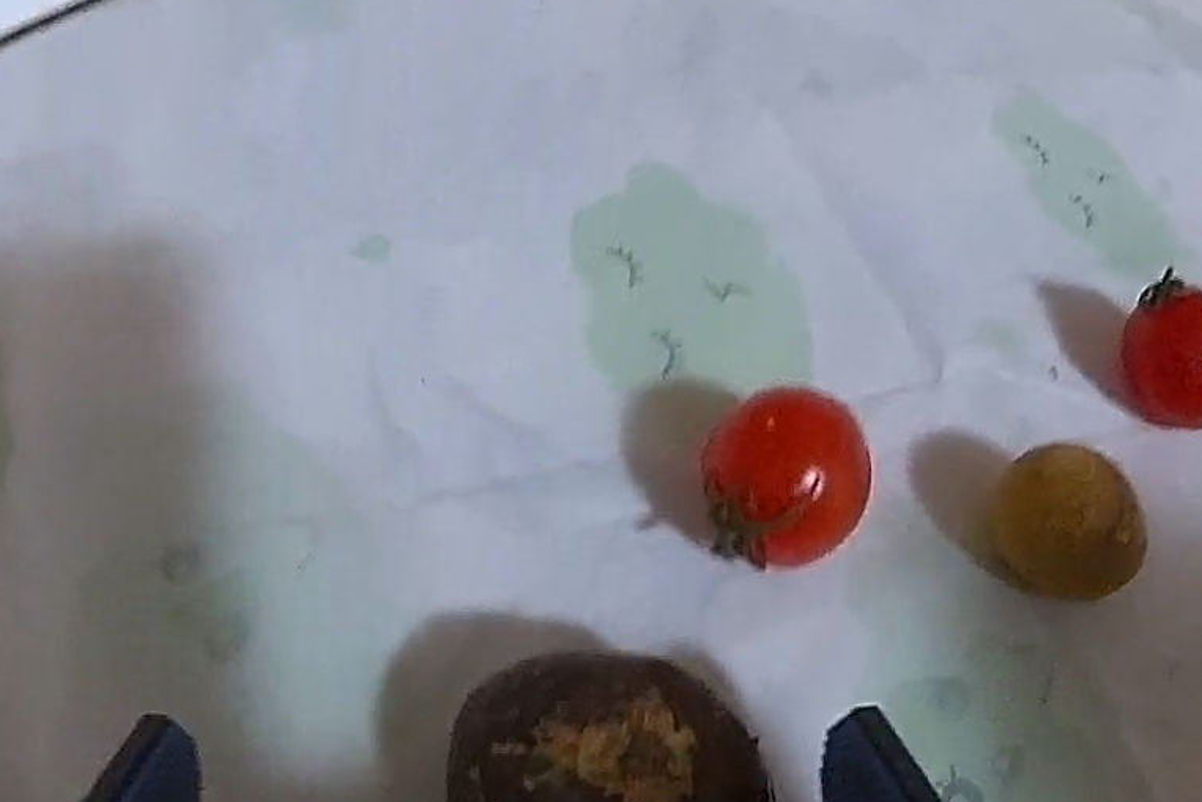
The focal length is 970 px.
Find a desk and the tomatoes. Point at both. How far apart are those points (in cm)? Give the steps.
Desk: at (364, 57), depth ≈ 21.4 cm
Tomatoes: at (785, 478), depth ≈ 13.4 cm
Difference in the image plane ≈ 12.2 cm
Depth difference = 21.4 − 13.4 = 8.0 cm
Straight-line distance = √(difference in the image plane² + depth difference²) = √(12.2² + 8.0²) = 14.6 cm
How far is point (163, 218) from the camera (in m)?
0.183
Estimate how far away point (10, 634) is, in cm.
13.4
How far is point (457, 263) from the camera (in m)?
0.178
